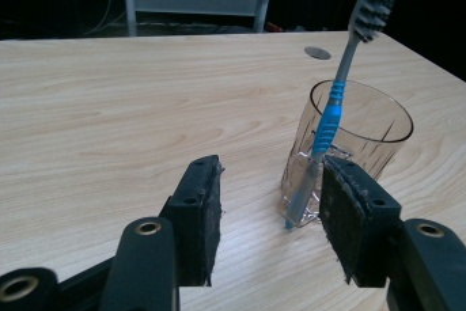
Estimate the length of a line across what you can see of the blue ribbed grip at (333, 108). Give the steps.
Real size ~ 5.0 cm
Endpoints: (317, 156), (343, 82)
Apparent size = sqrt((343 - 317)**2 + (156 - 82)**2) = 78 px
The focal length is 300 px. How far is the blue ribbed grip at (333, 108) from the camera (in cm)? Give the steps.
Depth = focal length * real size / apparent size = 300 * 5.0 / 78 = 19.2 cm
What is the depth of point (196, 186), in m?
0.084
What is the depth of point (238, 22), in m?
2.080
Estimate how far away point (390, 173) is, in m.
0.325
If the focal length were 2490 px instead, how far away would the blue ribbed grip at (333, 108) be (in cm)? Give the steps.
Depth = focal length * real size / apparent size = 2490 * 5.0 / 78 = 159.6 cm
